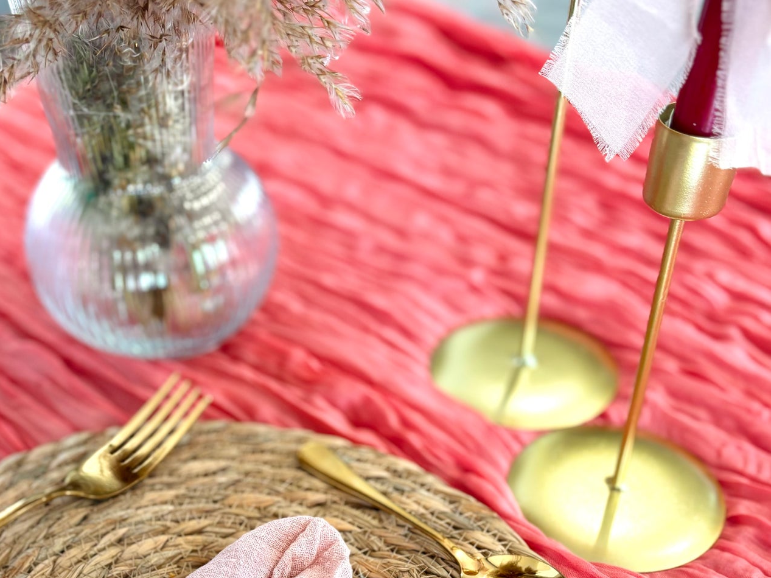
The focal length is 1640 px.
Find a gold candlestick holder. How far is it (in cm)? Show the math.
Pixel: (625, 463)
Endpoints: (607, 562), (670, 104)
Size in the image = √((670 - 607)² + (562 - 104)²) = 462 px
Actual size ≈ 19.2 cm
Depth = focal length × actual size / size in the image = 1640 × 19.2 / 462 = 68.2 cm
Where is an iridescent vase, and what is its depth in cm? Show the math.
Pixel: (145, 205)
Endpoints: (108, 37), (173, 356)
Size in the image = √((173 - 108)² + (356 - 37)²) = 326 px
Actual size ≈ 14.5 cm
Depth = focal length × actual size / size in the image = 1640 × 14.5 / 326 = 72.9 cm
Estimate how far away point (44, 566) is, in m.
0.635
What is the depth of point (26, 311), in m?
0.803
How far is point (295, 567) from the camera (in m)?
0.594
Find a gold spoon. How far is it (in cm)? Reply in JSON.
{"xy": [476, 571], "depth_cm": 62.3}
